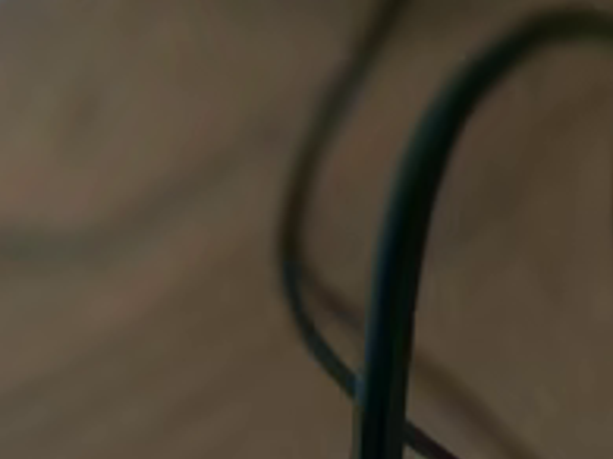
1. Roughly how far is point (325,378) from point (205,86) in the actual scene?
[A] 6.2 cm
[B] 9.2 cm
B
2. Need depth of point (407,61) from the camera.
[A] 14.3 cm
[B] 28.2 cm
B
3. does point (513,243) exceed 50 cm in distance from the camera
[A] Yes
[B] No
B
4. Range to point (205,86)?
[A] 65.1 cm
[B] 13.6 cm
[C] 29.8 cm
C
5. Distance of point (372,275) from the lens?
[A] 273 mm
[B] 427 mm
A
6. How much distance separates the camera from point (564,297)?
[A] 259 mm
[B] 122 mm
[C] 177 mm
A
